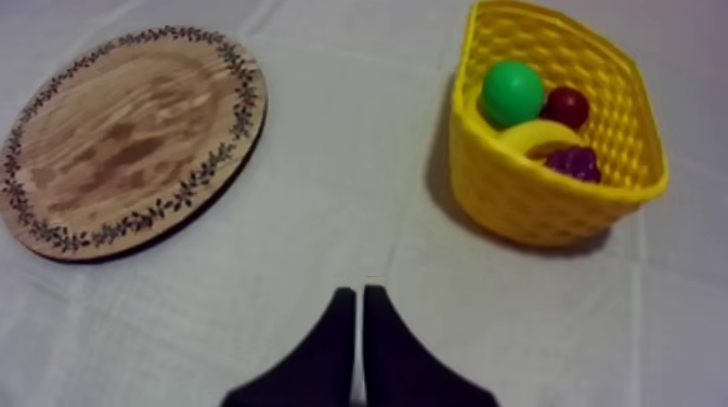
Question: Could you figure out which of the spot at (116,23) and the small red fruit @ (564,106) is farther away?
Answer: spot at (116,23)

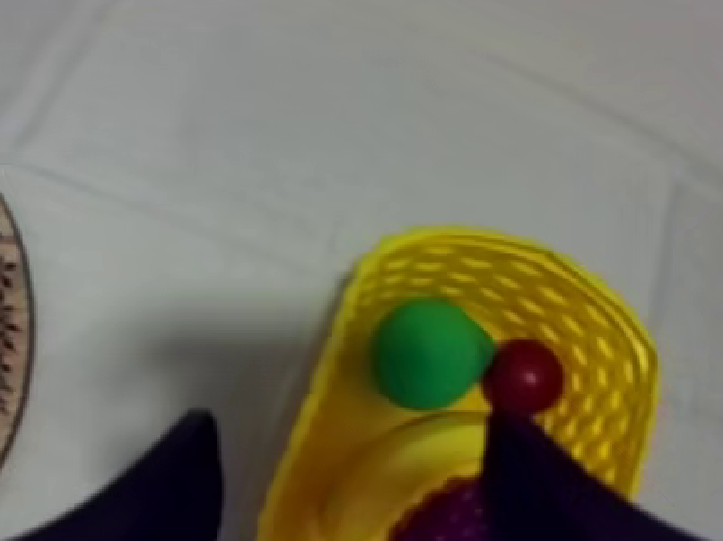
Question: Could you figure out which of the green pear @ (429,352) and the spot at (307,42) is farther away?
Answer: spot at (307,42)

